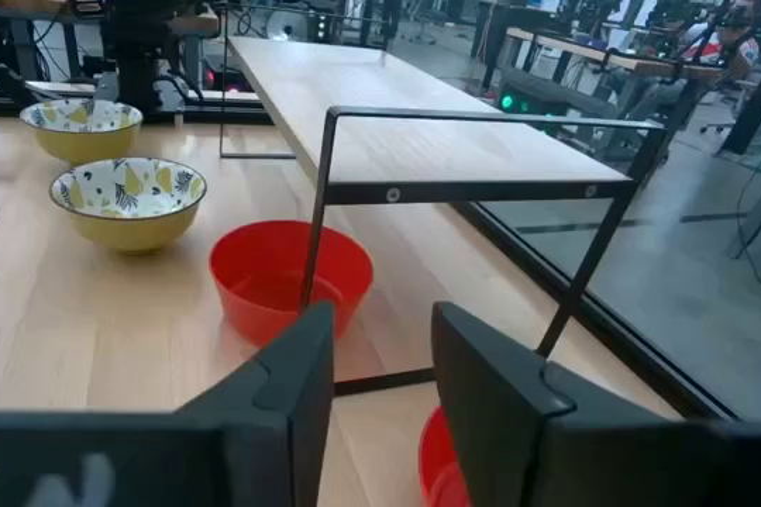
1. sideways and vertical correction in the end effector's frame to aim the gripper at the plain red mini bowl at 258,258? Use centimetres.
left: 7.8 centimetres, down: 7.5 centimetres
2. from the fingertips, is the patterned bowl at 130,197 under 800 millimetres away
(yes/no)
yes
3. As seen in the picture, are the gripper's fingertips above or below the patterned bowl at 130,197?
below
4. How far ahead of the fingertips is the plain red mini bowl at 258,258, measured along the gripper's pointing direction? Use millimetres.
243 millimetres
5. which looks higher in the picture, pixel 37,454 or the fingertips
the fingertips
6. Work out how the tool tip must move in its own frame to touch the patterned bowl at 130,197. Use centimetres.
left: 20.5 centimetres, down: 4.1 centimetres, forward: 30.9 centimetres
